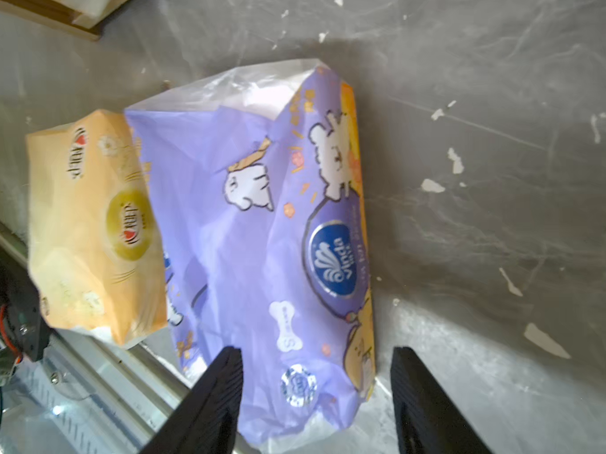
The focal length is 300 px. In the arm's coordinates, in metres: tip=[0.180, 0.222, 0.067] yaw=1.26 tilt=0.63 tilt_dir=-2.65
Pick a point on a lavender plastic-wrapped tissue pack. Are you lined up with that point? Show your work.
Lavender plastic-wrapped tissue pack: pixel (247, 141)
Spot straight below the gripper: (340, 331)
Gap right in the image ≈ -0.037 m
Gap up in the image ≈ 0.069 m
Image right, in the arm's axes = (cos(yaw), sin(yaw)) = (cos(1.26), sin(1.26)) = (0.306, 0.952)
Image up, in the arm's axes = (-sin(yaw), cos(yaw)) = (-0.952, 0.306)
Move = gap right × image right + gap up × image up = -0.037 × (0.306, 0.952) + 0.069 × (-0.952, 0.306) = (-0.077, -0.014) m
New position = tip + move = (0.180, 0.222) + (-0.077, -0.014) = (0.103, 0.208) m
Length of the move = √((-0.077)² + (-0.014)²) = 0.078 m
Lined up (within 0.02 m)? 0.078 ≥ 0.02, so no
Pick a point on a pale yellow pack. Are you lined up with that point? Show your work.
Pale yellow pack: pixel (96, 247)
Spot straight below the gripper: (340, 331)
Gap right in the image ≈ -0.136 m
Gap up in the image ≈ 0.019 m
Image right, in the arm's axes = (cos(yaw), sin(yaw)) = (cos(1.26), sin(1.26)) = (0.306, 0.952)
Image up, in the arm's axes = (-sin(yaw), cos(yaw)) = (-0.952, 0.306)
Move = gap right × image right + gap up × image up = -0.136 × (0.306, 0.952) + 0.019 × (-0.952, 0.306) = (-0.060, -0.124) m
New position = tip + move = (0.180, 0.222) + (-0.060, -0.124) = (0.120, 0.098) m
Length of the move = √((-0.060)² + (-0.124)²) = 0.138 m
Lined up (within 0.02 m)? 0.138 ≥ 0.02, so no
